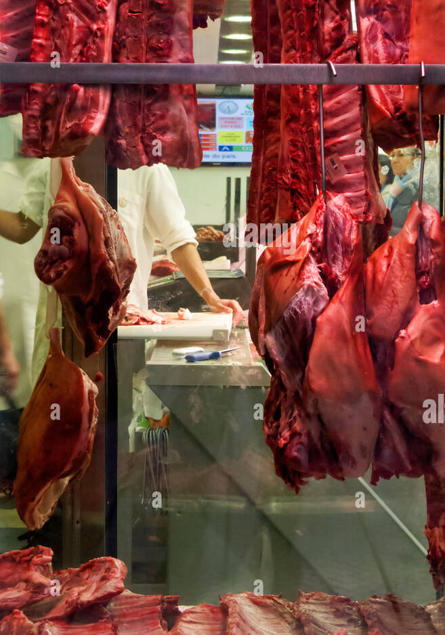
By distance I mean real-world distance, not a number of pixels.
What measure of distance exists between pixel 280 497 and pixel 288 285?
1276 millimetres

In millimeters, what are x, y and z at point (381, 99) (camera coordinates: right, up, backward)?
(445, 609, -2115)

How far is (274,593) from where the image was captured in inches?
118

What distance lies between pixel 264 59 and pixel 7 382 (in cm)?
142

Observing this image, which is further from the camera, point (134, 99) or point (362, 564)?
point (362, 564)

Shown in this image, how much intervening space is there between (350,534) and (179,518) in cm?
66

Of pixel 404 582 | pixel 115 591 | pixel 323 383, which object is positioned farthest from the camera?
pixel 404 582

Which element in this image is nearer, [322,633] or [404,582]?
[322,633]

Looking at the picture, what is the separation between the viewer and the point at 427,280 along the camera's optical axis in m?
2.02

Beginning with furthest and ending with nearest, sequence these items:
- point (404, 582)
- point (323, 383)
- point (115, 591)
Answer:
point (404, 582)
point (115, 591)
point (323, 383)

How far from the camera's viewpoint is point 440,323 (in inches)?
78.7

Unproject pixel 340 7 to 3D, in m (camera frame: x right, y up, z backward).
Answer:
(0.34, 0.89, -2.17)

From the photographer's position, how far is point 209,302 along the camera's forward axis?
9.25 feet

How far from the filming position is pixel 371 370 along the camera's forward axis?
6.65ft

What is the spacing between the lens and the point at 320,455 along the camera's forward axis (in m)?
2.09

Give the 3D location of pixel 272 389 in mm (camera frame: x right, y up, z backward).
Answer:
(140, -200, -2167)

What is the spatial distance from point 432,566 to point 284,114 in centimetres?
151

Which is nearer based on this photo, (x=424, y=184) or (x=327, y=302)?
(x=327, y=302)

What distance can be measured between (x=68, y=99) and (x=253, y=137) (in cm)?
72

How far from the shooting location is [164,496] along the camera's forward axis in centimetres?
306

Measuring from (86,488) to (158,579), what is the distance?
1.51 ft

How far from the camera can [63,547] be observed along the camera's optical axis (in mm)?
3090

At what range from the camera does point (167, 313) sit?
9.47ft
